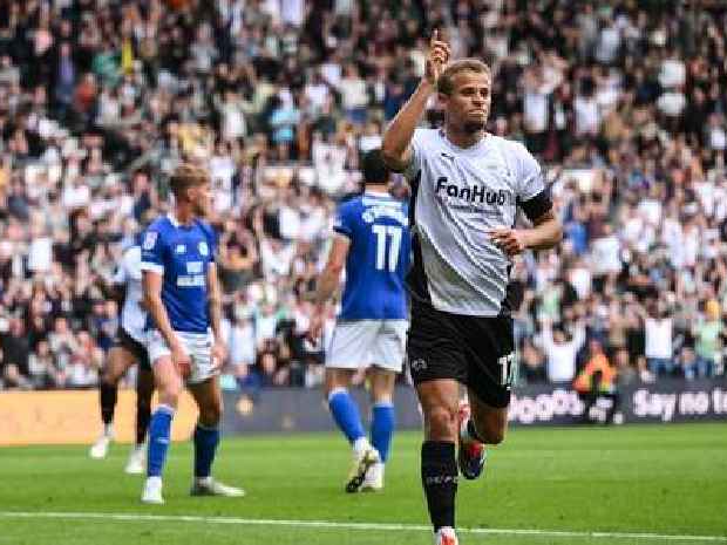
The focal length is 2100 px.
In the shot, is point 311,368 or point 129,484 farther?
point 311,368

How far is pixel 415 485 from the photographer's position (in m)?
17.7

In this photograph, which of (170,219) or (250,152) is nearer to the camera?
(170,219)

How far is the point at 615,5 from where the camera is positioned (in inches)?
1652

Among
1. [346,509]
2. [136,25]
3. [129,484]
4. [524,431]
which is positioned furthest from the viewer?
[136,25]

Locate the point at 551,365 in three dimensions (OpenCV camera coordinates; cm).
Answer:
(306, 150, 3404)

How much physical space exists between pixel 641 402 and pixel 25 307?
1039 cm

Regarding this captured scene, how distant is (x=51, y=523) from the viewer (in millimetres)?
14019

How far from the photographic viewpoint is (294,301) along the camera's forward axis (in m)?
32.9

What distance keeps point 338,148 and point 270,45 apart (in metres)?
3.34

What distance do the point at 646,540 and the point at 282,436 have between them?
18.8 meters

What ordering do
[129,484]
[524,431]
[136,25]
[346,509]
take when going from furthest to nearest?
[136,25] → [524,431] → [129,484] → [346,509]

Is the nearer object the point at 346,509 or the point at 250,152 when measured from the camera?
the point at 346,509

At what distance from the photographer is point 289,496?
16647 millimetres

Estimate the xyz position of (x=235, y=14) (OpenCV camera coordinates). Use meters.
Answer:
(-2.34, -4.69, 38.18)

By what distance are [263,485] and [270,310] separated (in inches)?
572

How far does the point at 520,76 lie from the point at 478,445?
26.8 meters

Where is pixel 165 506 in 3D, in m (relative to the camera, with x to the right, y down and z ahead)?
(-1.45, 1.72, 15.44)

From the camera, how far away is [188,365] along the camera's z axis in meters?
15.9

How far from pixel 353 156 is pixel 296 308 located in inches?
158

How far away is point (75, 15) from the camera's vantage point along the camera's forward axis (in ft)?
121

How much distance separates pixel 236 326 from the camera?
3227 cm

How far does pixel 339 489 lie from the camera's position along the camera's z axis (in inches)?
684
